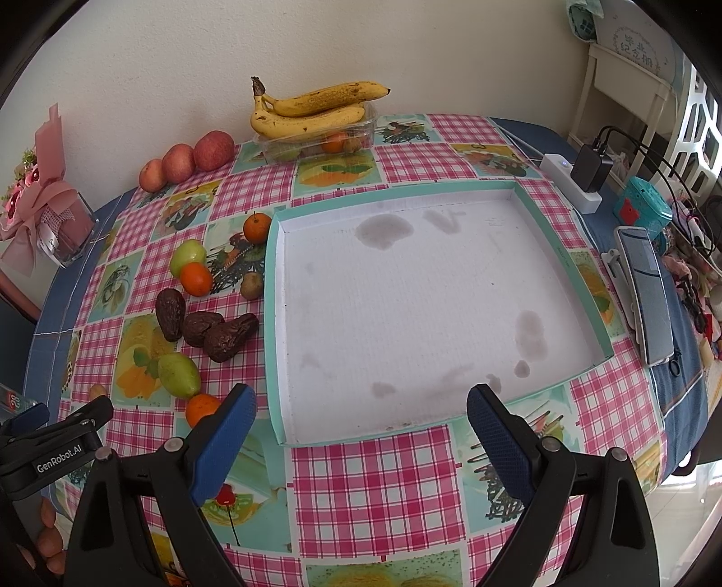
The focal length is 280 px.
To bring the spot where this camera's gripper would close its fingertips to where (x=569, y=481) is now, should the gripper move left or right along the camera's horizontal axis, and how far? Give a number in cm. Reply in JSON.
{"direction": "right", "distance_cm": 5.5}

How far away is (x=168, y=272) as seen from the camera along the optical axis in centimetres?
30.3

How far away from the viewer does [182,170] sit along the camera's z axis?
1.289 ft

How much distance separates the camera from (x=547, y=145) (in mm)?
389

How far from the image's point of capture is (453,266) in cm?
26.0

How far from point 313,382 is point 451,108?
0.567 metres

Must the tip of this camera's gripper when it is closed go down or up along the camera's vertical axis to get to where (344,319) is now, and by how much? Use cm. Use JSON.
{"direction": "up", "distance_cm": 2.8}

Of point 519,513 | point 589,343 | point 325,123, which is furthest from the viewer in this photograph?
point 325,123

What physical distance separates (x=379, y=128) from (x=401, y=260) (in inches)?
12.70

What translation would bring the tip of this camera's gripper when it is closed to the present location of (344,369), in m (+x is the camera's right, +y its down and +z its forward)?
(-0.014, 0.011, 0.093)

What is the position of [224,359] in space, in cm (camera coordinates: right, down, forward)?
(-12.0, 4.3, 22.1)

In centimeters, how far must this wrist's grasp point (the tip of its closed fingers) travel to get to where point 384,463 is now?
9.7

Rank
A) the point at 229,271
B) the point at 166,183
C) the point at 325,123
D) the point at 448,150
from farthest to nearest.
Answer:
the point at 166,183
the point at 448,150
the point at 325,123
the point at 229,271

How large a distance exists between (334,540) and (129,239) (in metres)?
0.525

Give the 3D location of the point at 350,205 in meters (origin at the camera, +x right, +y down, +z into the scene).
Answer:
(-0.010, -0.116, 0.289)

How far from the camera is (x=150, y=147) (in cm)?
40.2

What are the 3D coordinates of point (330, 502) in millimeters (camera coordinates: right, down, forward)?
(-22, 144, 171)

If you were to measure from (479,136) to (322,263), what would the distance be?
0.387 m

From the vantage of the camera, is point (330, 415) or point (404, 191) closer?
point (330, 415)

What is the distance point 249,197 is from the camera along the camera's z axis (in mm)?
342

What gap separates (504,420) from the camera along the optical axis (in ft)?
0.255

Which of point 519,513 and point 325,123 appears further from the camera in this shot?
point 325,123

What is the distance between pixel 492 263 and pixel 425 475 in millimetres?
207

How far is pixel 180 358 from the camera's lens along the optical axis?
0.209 metres

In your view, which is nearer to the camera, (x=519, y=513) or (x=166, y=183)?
(x=519, y=513)

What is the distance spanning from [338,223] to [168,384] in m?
0.241

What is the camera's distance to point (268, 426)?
0.207 meters
